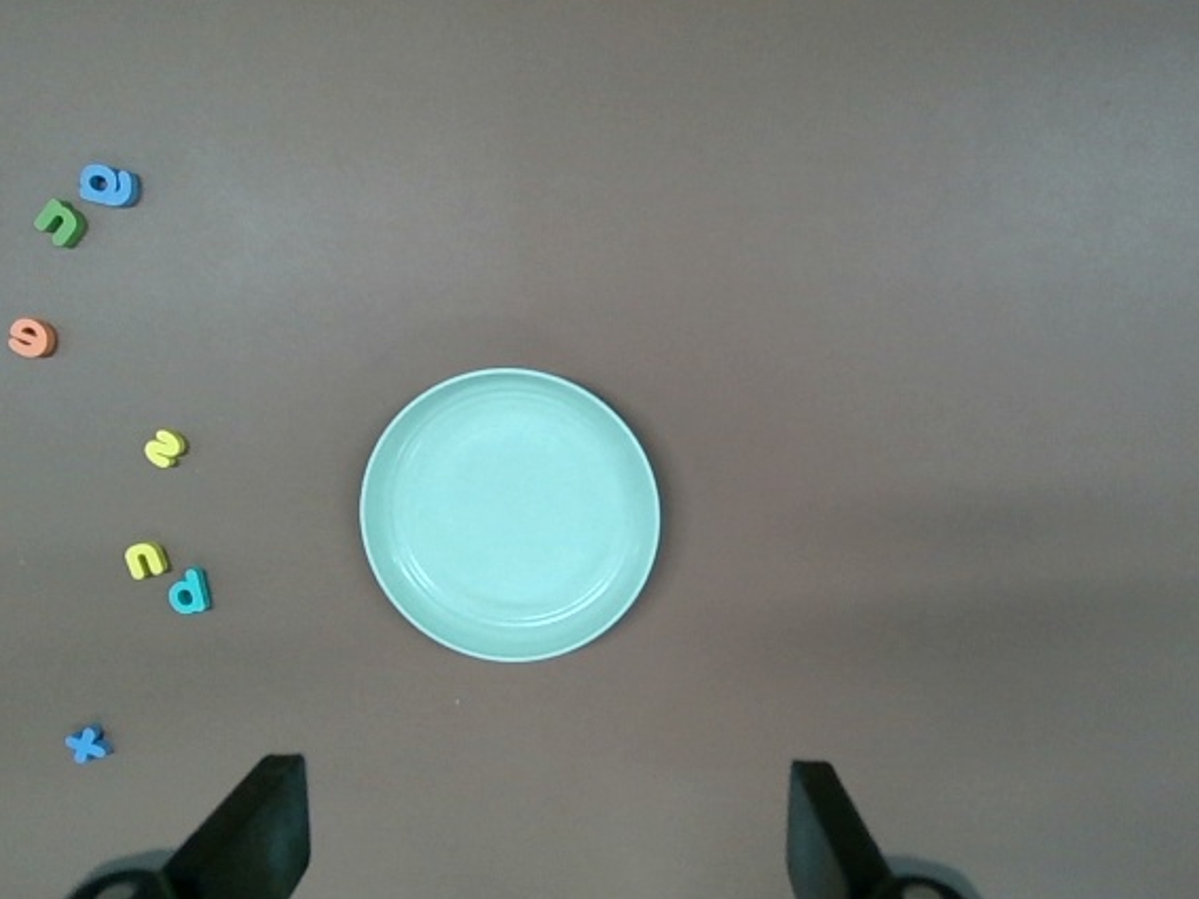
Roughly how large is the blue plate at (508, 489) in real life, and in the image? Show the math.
True size ≈ 20.0 cm
Edges: (404, 409), (617, 621)
Apparent size = sqrt((617 - 404)^2 + (621 - 409)^2) = 301 px
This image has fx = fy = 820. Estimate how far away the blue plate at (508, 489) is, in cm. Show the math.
Depth = focal length * true size / apparent size = 820 * 20.0 / 301 = 54.5 cm
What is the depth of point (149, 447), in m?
0.56
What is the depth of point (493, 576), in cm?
56.8
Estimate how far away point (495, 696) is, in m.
0.59
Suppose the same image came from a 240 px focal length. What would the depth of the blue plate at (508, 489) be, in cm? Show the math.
Depth = focal length * true size / apparent size = 240 * 20.0 / 301 = 15.9 cm
